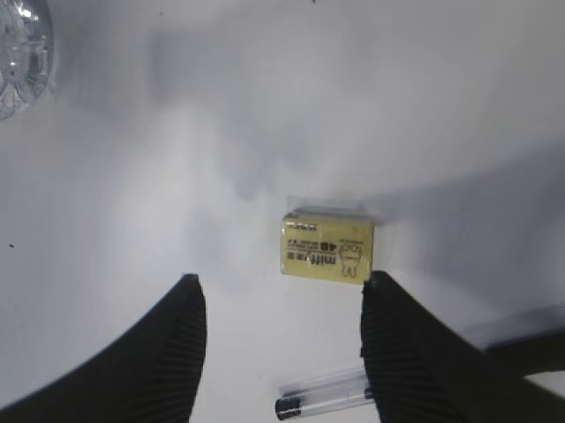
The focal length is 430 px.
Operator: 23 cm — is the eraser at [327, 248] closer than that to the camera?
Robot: Yes
